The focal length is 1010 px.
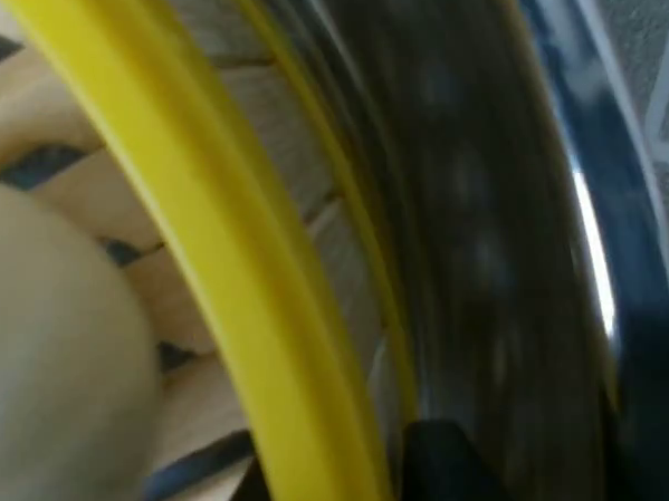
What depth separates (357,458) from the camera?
87mm

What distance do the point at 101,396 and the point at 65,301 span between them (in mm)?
12

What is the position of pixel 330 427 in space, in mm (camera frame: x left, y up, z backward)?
(0, -15, -86)

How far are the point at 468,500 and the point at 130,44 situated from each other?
2.02 inches

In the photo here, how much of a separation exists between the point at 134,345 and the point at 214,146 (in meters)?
0.050

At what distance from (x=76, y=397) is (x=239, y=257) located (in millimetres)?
47

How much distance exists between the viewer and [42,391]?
0.385ft

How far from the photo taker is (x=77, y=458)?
120mm

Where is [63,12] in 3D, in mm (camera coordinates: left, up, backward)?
(22, 19, -81)

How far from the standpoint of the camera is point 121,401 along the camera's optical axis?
124 millimetres

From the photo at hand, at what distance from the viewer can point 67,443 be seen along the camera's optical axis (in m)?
0.119

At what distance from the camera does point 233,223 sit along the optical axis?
3.25 inches

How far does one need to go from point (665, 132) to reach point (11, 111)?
4.31 inches

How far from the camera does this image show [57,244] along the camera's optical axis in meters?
0.122

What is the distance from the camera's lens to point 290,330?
0.084 metres

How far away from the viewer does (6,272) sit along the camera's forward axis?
11.8 cm

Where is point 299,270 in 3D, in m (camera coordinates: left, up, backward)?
(0.003, -0.002, -0.086)
